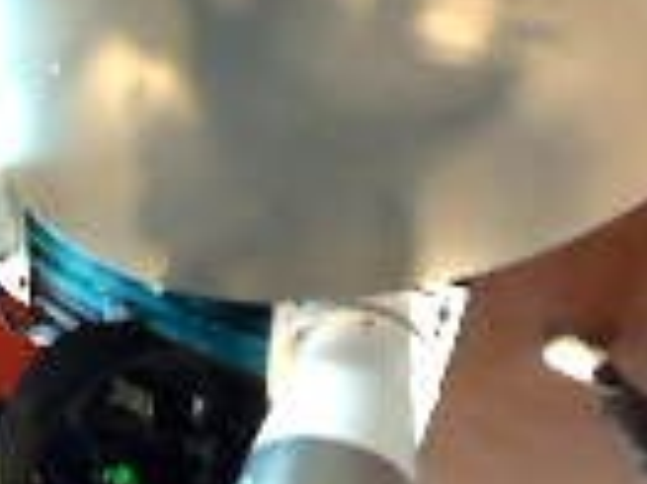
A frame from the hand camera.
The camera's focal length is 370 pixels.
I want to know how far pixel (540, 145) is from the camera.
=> Approx. 5.9 inches.
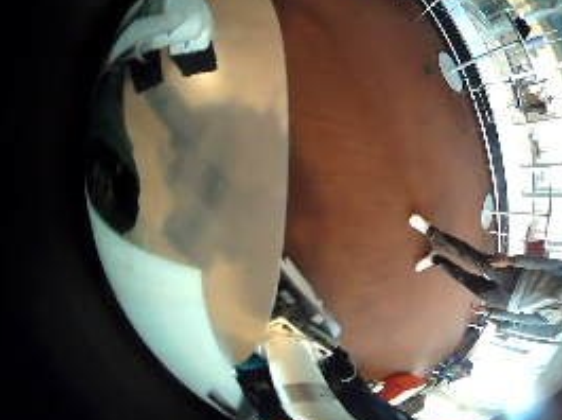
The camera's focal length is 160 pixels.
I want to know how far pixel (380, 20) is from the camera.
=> Approx. 24.4 inches.
